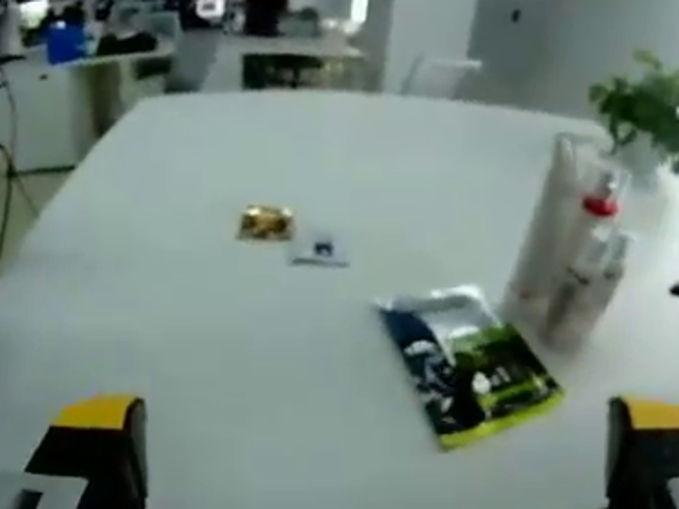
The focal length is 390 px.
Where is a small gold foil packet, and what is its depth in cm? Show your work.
Pixel: (264, 224)
Endpoints: (241, 221), (294, 224)
Apparent span = sqrt((294 - 241)^2 + (224 - 221)^2) = 53 px
Real span: about 6.6 cm
Distance = focal length * real span / apparent span = 390 * 6.6 / 53 = 48.6 cm
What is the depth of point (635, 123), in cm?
84.1
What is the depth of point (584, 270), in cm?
28.9
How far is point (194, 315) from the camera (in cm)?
31.3
